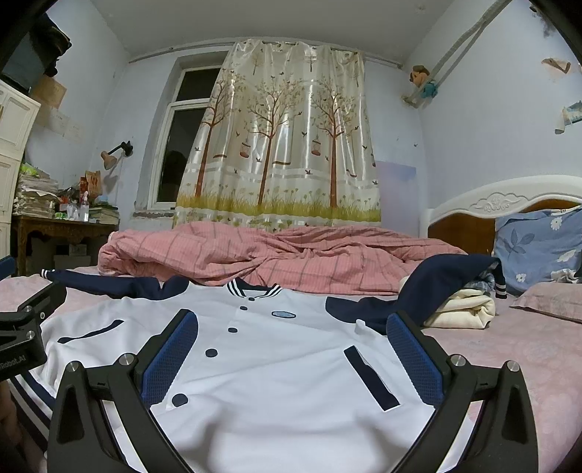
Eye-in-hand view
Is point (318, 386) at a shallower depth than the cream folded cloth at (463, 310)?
yes
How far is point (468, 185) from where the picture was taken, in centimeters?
110.7
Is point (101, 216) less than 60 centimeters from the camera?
no
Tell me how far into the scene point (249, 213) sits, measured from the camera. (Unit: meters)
1.467
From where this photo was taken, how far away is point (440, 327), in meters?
0.402
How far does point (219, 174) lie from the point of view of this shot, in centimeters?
131.0
